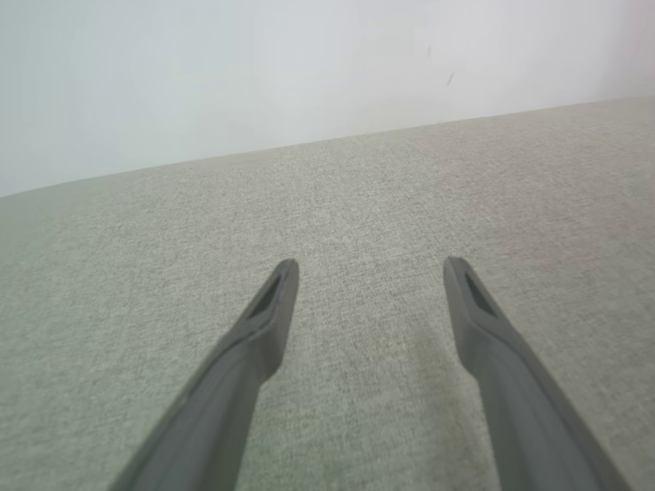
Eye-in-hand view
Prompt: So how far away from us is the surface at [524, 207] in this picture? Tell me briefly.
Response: That's 182 mm.

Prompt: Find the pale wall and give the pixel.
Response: [193, 68]

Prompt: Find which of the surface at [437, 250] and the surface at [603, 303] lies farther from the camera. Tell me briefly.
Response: Looks like the surface at [437, 250].

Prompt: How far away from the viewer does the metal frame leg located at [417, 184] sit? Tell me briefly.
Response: I can't answer that: there isn't a metal frame leg in the photo.

